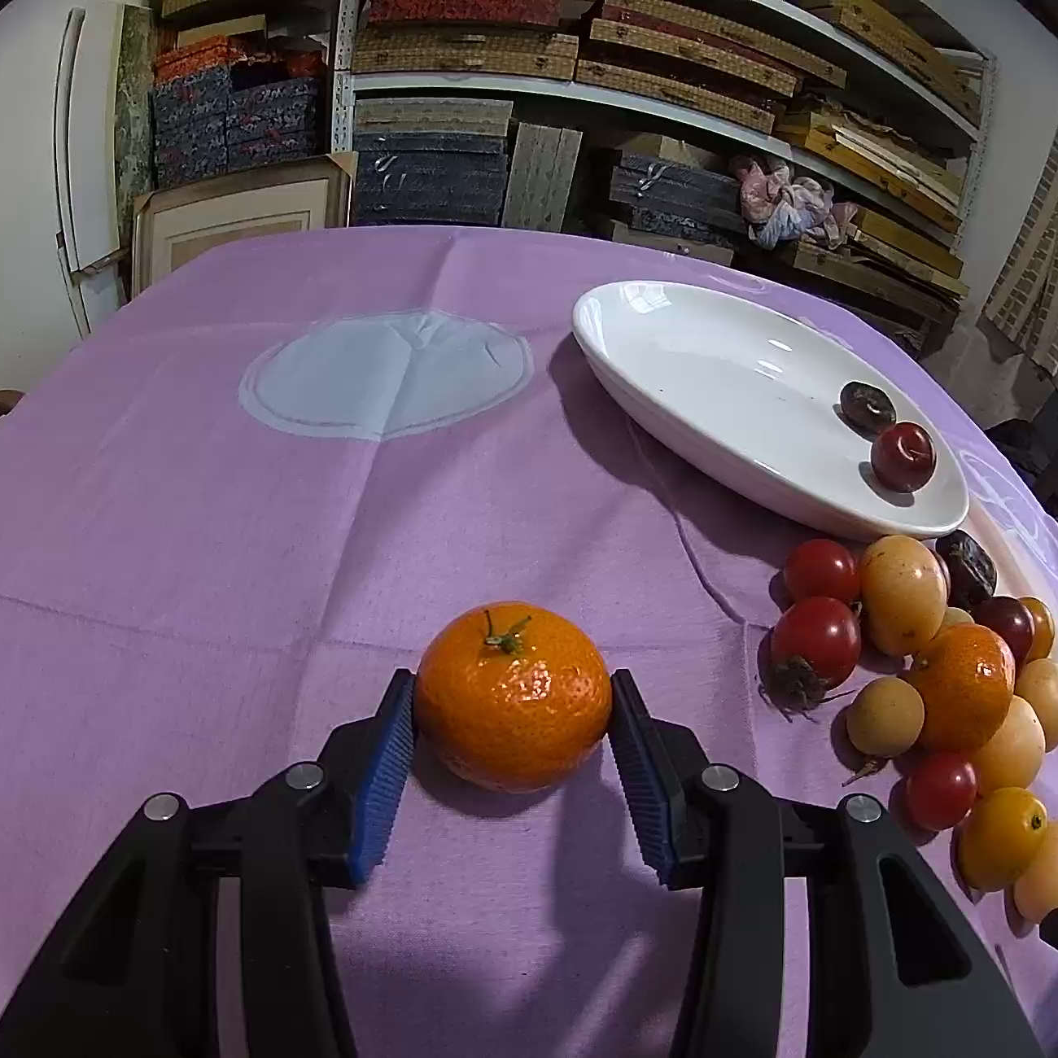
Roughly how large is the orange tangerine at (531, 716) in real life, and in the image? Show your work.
Physical size ≈ 4.4 cm
Opposite edges: (446, 627), (579, 766)
Size in the image = sqrt((579 - 446)^2 + (766 - 627)^2) = 192 px
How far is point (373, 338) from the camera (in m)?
0.285
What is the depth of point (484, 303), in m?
0.338
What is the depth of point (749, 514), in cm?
20.4
